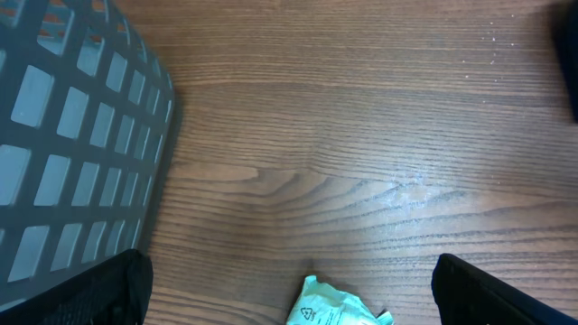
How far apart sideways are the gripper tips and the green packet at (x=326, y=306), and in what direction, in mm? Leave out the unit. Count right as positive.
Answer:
+30
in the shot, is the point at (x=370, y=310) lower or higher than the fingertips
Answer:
lower
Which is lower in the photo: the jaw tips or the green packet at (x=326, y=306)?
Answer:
the green packet at (x=326, y=306)
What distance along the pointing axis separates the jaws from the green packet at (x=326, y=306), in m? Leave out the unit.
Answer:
0.088
